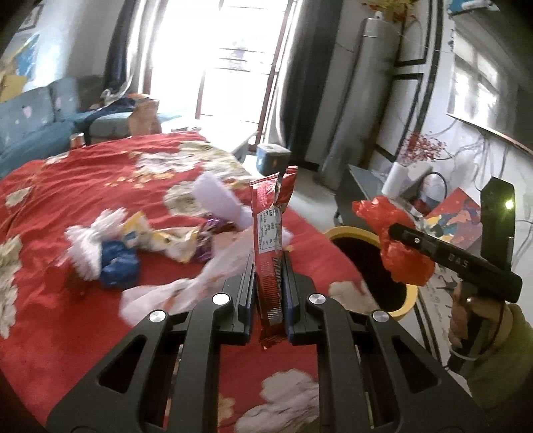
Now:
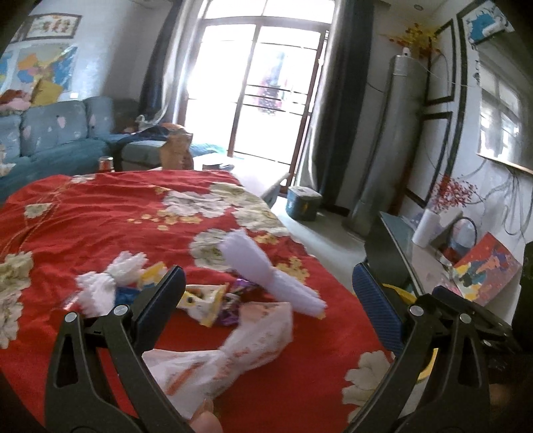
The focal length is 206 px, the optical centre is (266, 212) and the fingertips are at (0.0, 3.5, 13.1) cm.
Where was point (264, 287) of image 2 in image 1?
[232, 222]
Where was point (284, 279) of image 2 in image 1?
[250, 213]
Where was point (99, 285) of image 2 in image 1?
[85, 237]
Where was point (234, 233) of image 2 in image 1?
[203, 174]
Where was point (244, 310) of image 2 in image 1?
[216, 239]
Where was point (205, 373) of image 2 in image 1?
[185, 299]
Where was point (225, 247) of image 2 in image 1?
[195, 188]
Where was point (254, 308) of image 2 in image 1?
[224, 236]
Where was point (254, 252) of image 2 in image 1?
[221, 189]
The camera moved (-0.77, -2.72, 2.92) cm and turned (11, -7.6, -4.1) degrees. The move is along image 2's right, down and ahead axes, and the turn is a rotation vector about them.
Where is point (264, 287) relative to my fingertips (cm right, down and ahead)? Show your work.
In image 1: (232, 222)
Lens distortion: too large to triangulate
Depth ≈ 23.5 cm
Right of the camera ≈ -0.3 cm
Down from the camera ≈ 9.1 cm
From the fingertips = (right, down, depth) - fingertips = (-0.3, 9.1, 23.5) - (0.0, 3.5, 13.1) = (-0.3, 5.6, 10.4) cm
Between the fingers? no
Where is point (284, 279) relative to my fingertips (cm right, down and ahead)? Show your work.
In image 1: (250, 213)
Lens distortion: too large to triangulate
Depth ≈ 23.5 cm
Right of the camera ≈ 2.2 cm
Down from the camera ≈ 8.1 cm
From the fingertips = (right, down, depth) - fingertips = (2.2, 8.1, 23.5) - (0.0, 3.5, 13.1) = (2.2, 4.6, 10.4) cm
Between the fingers? no
